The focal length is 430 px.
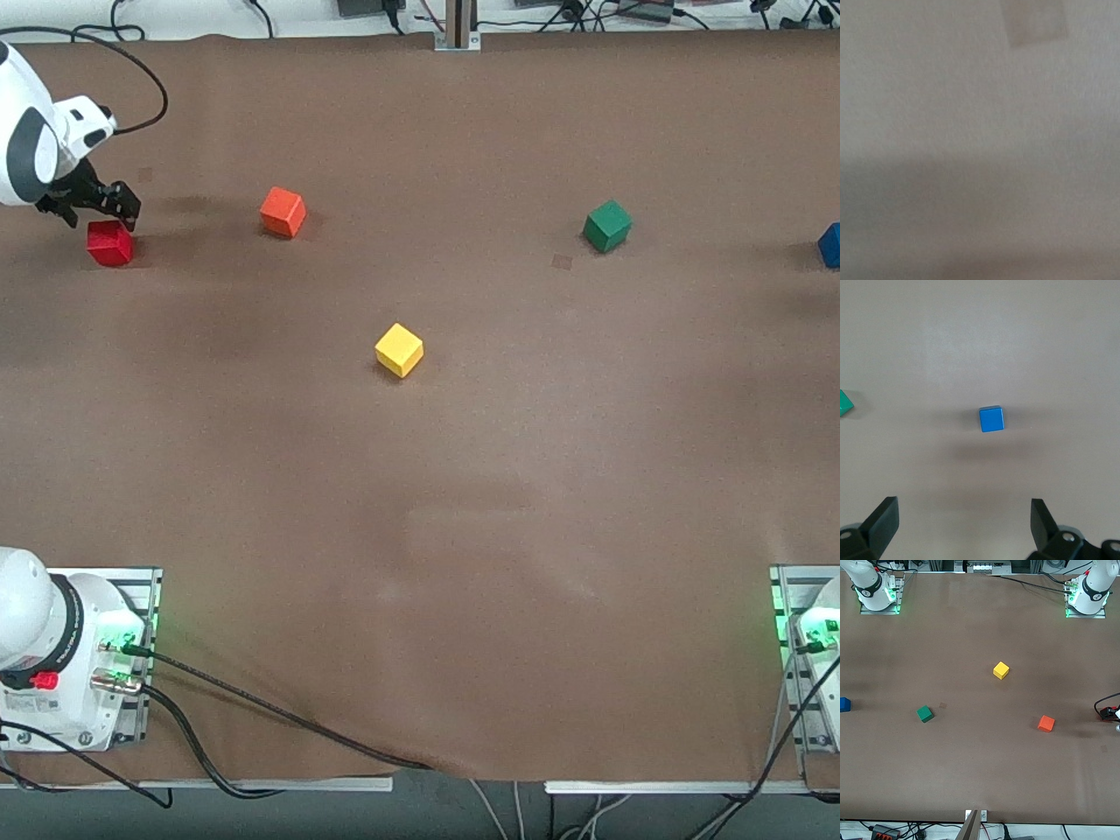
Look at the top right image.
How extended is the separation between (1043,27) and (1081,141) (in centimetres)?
4.6

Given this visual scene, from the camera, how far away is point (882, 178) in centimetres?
17.1

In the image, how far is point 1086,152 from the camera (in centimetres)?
16.8

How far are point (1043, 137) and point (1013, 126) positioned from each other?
1.3 centimetres

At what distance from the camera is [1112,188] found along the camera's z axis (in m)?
0.168

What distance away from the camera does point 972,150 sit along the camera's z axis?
17.0cm

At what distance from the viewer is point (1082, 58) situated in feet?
0.548

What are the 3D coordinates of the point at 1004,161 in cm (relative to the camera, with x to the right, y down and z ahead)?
(1.0, 0.9, 16.9)

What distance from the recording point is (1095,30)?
0.546 ft

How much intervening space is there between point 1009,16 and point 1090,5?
0.032 metres

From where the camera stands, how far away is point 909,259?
0.564 feet

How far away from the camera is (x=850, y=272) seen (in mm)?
173

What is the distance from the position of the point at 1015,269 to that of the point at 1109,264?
1.50 inches

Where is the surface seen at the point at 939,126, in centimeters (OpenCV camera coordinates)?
(-1.6, -0.5, 17.0)

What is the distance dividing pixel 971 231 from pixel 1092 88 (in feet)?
0.242

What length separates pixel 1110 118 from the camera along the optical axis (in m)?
0.167

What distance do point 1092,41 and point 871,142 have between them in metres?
0.095

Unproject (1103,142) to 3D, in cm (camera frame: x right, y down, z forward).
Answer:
(4.9, 0.1, 16.8)
